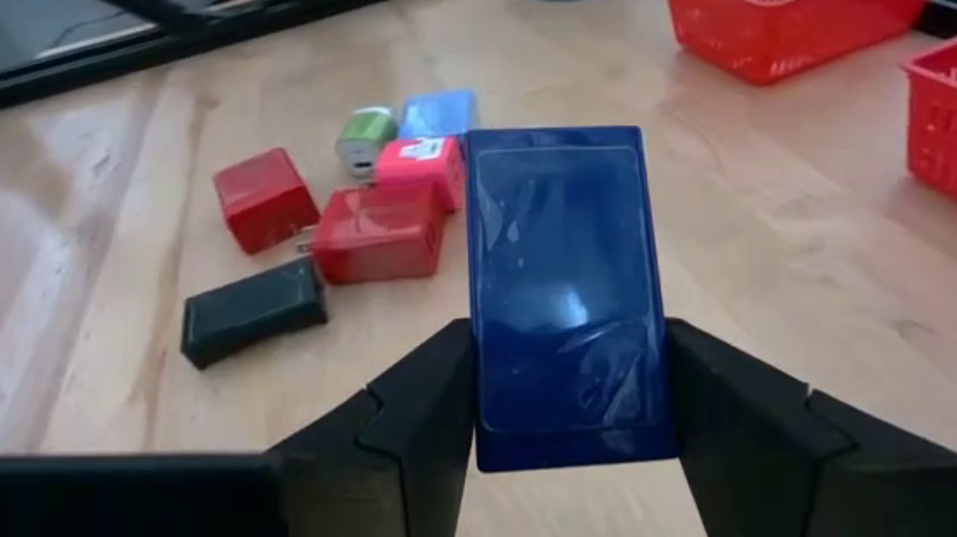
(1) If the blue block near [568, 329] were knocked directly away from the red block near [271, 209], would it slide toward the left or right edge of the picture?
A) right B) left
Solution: A)
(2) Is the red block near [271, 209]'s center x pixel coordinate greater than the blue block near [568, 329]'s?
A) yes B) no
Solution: B)
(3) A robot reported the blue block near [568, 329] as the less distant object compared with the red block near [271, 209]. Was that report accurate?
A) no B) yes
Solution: B)
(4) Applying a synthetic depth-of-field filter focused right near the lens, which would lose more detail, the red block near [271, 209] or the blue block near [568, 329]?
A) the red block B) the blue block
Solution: A)
